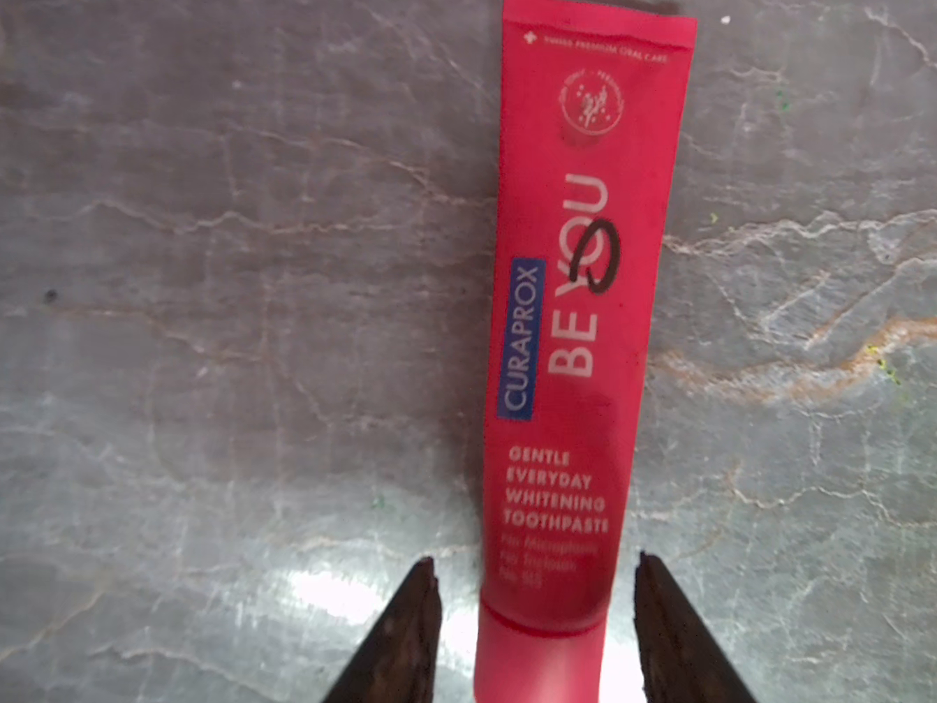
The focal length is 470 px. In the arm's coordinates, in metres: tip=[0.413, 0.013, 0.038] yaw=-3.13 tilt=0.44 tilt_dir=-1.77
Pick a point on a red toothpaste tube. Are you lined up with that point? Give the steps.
Red toothpaste tube: at (595, 69)
Spot straight below the gripper: (537, 577)
Error right in the picture ~ 0.014 m
Error up in the picture ~ 0.102 m
Picture right, in the arm's axes = (cos(yaw), sin(yaw)) = (cos(-3.13), sin(-3.13)) = (-1.000, -0.012)
Picture up, in the arm's axes = (-sin(yaw), cos(yaw)) = (0.012, -1.000)
Move = error right * picture right + error up * picture up = 0.014 * (-1.000, -0.012) + 0.102 * (0.012, -1.000) = (-0.013, -0.102) m
Target = tip + move = (0.413, 0.013) + (-0.013, -0.102) = (0.400, -0.089) m
Distance to move = sqrt((-0.013)**2 + (-0.102)**2) = 0.103 m
Lined up (within 0.02 m)? 0.103 >= 0.02, so no
